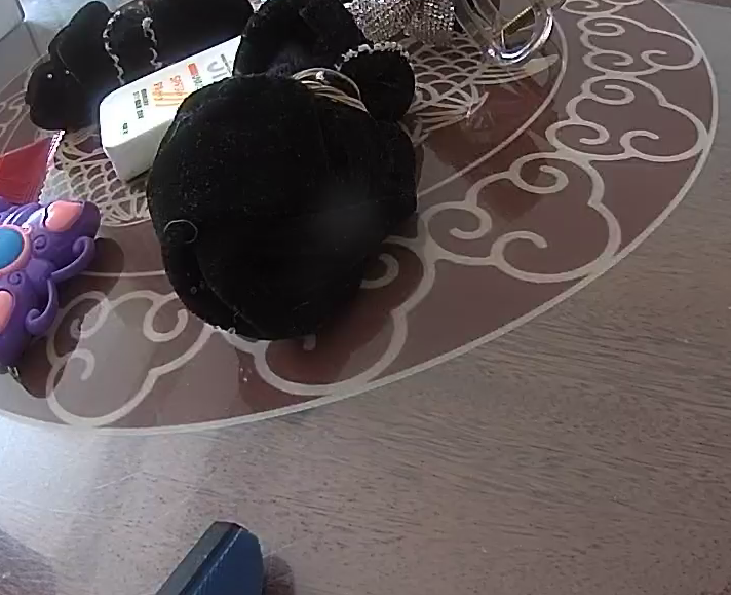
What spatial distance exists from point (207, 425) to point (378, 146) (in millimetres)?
77

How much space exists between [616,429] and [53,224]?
167mm

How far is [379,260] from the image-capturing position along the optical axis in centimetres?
16.3

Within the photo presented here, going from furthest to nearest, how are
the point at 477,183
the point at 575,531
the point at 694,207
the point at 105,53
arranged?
the point at 105,53 > the point at 477,183 > the point at 694,207 > the point at 575,531

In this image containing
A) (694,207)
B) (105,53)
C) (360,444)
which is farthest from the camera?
(105,53)

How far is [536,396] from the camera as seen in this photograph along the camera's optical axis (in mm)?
129

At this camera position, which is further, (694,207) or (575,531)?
(694,207)

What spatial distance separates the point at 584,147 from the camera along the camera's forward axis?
0.586ft

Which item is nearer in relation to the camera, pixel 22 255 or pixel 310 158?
pixel 310 158

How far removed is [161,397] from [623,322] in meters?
0.112

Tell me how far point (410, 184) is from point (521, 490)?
8.1cm

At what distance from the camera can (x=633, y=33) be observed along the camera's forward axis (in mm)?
224

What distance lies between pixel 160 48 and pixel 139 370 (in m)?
0.150

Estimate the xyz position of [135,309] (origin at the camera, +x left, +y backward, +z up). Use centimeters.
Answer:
(6.6, -17.2, -0.2)

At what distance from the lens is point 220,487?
0.429ft

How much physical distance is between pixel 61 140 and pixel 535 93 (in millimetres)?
200

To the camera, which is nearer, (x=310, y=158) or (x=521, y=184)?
(x=310, y=158)

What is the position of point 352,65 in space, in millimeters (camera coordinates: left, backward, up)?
(6, -164, 62)

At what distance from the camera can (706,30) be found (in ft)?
0.725

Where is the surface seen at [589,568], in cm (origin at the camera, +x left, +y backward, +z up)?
(-3.9, -10.3, -5.0)

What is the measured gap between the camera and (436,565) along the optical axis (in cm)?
11.0

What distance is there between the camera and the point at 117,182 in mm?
217

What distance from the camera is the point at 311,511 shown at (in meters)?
0.123
